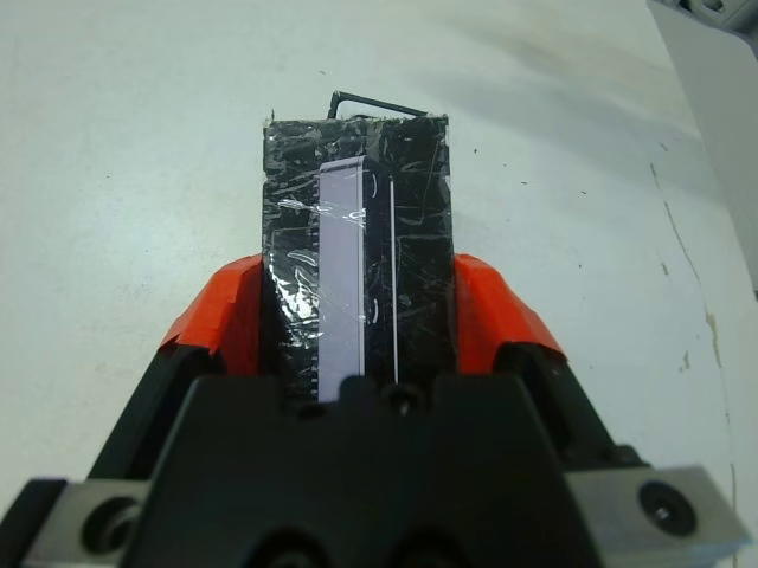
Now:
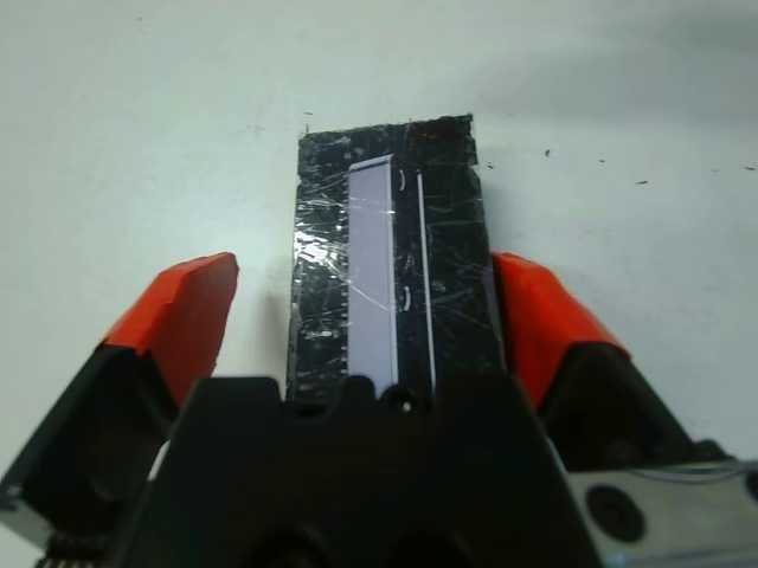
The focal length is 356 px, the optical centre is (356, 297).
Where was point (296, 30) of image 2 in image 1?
[327, 34]
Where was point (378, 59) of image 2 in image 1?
[378, 71]
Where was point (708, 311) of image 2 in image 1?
[532, 251]
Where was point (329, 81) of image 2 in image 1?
[344, 72]
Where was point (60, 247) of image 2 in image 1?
[115, 109]
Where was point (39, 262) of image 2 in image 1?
[93, 113]
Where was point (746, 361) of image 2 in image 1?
[547, 279]
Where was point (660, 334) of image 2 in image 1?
[505, 256]
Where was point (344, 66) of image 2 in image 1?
[355, 67]
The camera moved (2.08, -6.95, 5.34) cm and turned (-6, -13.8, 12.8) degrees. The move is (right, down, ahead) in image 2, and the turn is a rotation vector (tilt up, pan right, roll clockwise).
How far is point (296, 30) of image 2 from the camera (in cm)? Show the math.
In image 1: (327, 34)
Lens distortion: small
Corrected for the turn = (327, 34) rotated by (6, 13.8, -12.8) degrees = (347, -20)
Disparity in x = 347 - 296 = 51 px
Pixels from centre = 347 - 356 = -9 px
Depth = (focal length · move right - pixels from centre · move ahead) / disparity = (356 · 2.08 - (-9) · 5.34) / 51 = (740.48 - (-48.06)) / 51 = 788.54 / 51 = 15.5 cm
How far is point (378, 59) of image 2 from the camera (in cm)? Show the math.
In image 1: (378, 71)
Lens distortion: small
Corrected for the turn = (378, 71) rotated by (6, 13.8, -12.8) degrees = (410, -2)
Disparity in y = -2 - 59 = -61 px
Pixels from centre = -2 - 297 = -299 px
Depth = (focal length · move down - pixels from centre · move ahead) / disparity = (356 · (-6.95) - (-299) · 5.34) / (-61) = (-2474.2 - (-1596.66)) / (-61) = -877.54 / (-61) = 14.4 cm
